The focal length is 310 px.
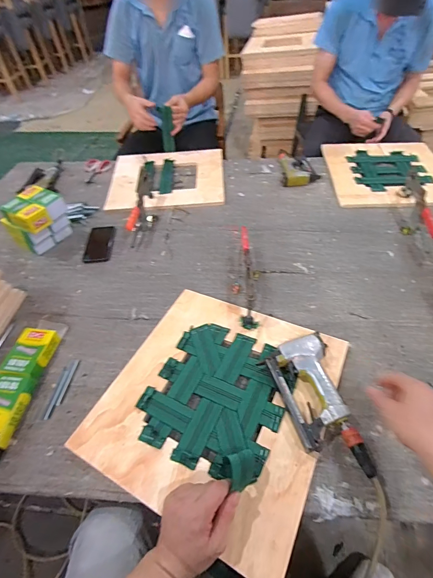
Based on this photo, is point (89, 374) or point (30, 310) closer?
point (89, 374)

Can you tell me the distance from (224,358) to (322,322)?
9.38 inches

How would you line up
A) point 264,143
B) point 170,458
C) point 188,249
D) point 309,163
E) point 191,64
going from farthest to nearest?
1. point 264,143
2. point 191,64
3. point 309,163
4. point 188,249
5. point 170,458

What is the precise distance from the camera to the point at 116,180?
1189 mm

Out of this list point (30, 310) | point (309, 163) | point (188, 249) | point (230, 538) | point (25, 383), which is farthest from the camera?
point (309, 163)

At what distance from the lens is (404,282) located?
787mm

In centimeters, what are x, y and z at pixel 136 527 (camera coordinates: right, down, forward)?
(-13.2, 39.1, 50.7)

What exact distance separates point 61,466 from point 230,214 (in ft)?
2.651

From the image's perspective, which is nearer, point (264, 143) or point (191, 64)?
point (191, 64)

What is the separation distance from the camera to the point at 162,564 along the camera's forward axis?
39.9 cm

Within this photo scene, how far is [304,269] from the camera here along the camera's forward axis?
33.10 inches

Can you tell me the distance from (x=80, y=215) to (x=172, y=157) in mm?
494

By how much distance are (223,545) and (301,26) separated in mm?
2712

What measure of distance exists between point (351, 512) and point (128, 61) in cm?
170.1

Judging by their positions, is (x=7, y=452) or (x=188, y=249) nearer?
(x=7, y=452)

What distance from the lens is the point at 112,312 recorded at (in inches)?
30.80

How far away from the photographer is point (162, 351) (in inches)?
26.32

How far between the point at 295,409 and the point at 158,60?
1469 millimetres

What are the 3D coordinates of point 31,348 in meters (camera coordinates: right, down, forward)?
(-0.408, 0.132, 0.684)

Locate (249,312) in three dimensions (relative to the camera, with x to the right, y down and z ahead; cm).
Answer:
(7.3, 5.3, 68.7)

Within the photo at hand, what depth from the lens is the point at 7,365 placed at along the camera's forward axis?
0.652 metres

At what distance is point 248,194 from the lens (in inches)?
43.84

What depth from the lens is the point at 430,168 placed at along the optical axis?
111.0 cm
